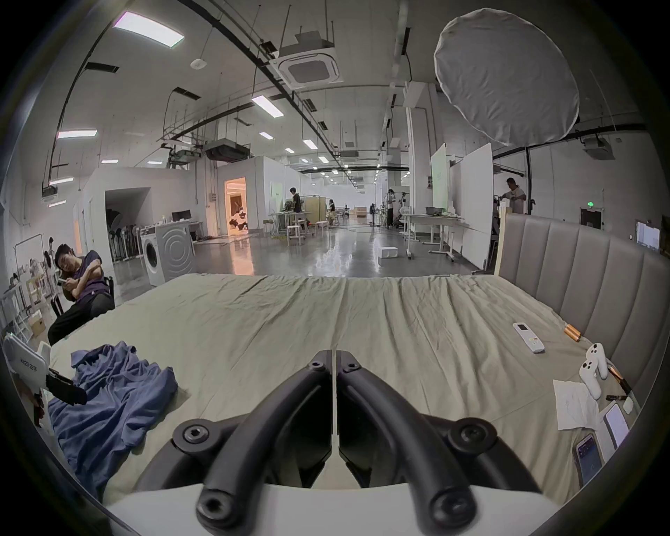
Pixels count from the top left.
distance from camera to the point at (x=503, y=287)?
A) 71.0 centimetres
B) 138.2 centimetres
A
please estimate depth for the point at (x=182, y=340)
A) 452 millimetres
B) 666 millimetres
A
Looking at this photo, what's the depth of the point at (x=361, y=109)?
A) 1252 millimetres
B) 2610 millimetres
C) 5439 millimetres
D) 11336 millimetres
C
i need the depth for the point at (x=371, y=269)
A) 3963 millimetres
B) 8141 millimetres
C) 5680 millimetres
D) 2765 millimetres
D
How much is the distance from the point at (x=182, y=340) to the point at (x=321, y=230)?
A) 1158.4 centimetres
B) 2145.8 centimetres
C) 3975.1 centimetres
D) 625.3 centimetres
D
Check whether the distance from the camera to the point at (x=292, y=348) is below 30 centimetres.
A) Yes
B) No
B
